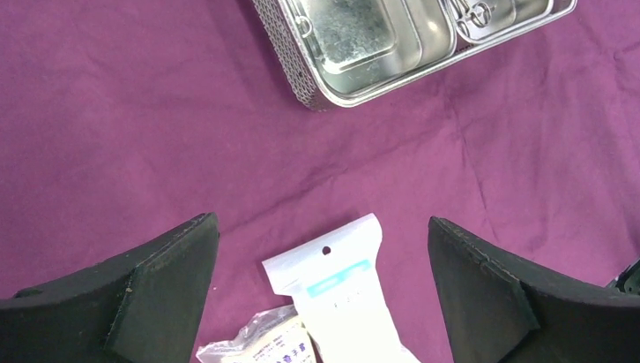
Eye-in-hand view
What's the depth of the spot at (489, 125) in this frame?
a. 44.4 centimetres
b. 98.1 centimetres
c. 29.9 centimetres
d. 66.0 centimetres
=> a. 44.4 centimetres
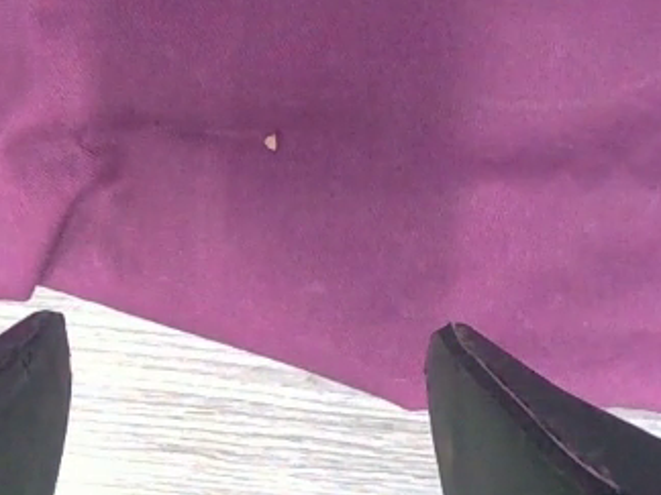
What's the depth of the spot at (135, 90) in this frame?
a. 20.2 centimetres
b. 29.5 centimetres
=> a. 20.2 centimetres
